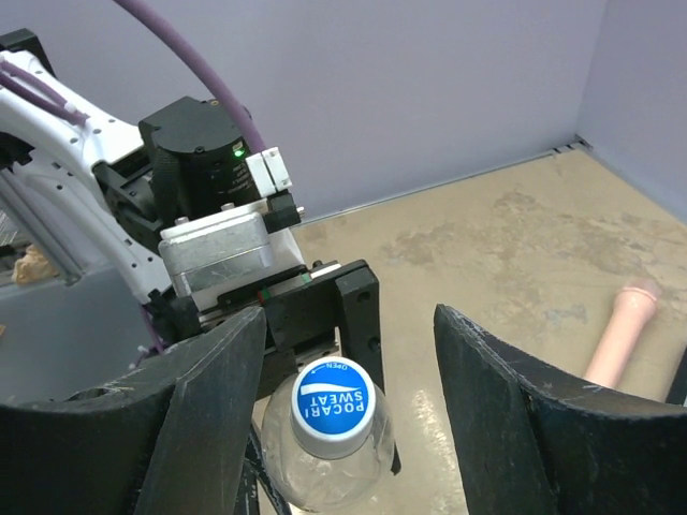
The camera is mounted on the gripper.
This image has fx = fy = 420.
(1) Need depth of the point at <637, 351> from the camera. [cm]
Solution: Approximately 51.1 cm.
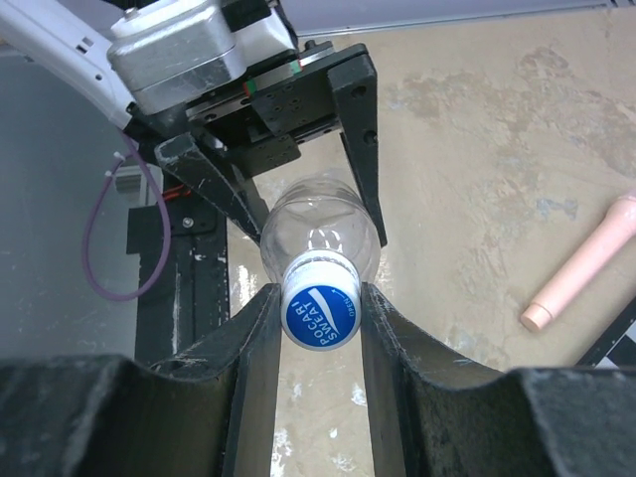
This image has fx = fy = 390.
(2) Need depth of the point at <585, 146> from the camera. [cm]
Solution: Approximately 54.6 cm.
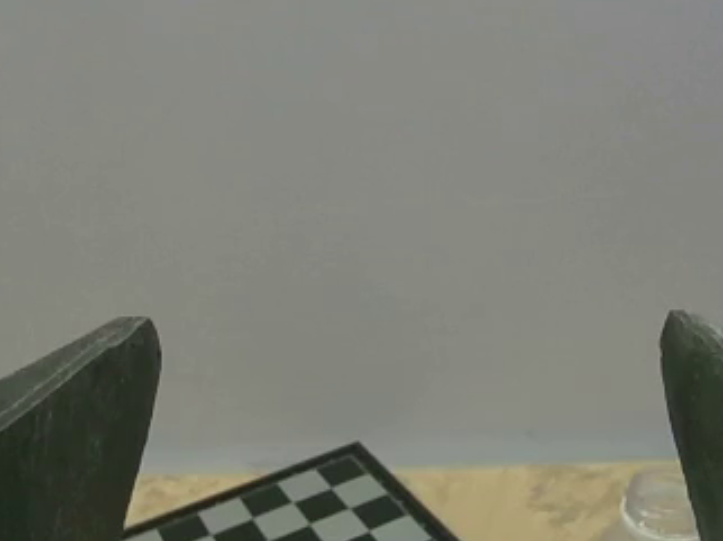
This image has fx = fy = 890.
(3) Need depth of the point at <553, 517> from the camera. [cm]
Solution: Approximately 72.5 cm.
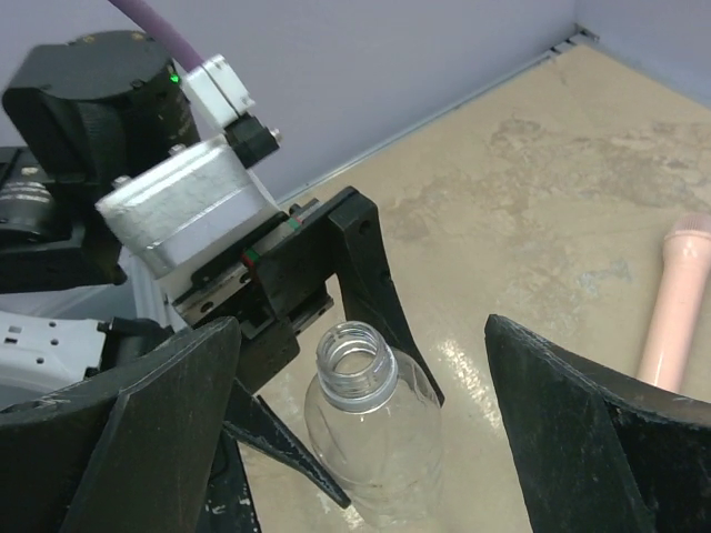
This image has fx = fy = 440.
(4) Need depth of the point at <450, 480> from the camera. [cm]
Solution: Approximately 40.1 cm.
